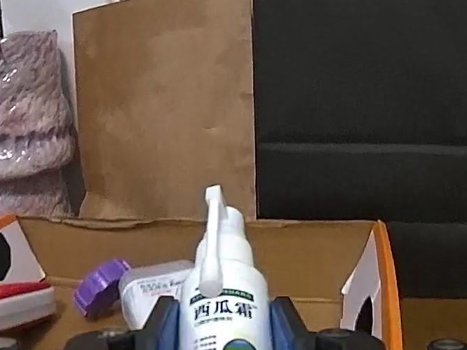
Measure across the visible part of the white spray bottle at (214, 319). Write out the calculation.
True span ≈ 2.2 cm
Edges: (180, 319), (269, 319)
Span in pixels = 269 - 180 = 89 px
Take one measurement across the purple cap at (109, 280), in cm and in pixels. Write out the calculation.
True span ≈ 5.3 cm
Edges: (79, 311), (128, 262)
Span in pixels = sqrt((128 - 79)^2 + (311 - 262)^2) = 69 px
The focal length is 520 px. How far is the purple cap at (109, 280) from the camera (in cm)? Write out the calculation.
Distance = focal length * true span / span in pixels = 520 * 5.3 / 69 = 39.9 cm
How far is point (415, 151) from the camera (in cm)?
38.1
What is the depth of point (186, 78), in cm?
46.5
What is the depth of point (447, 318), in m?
0.36
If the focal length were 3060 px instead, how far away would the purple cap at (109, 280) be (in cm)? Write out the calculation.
Distance = focal length * true span / span in pixels = 3060 * 5.3 / 69 = 235.0 cm
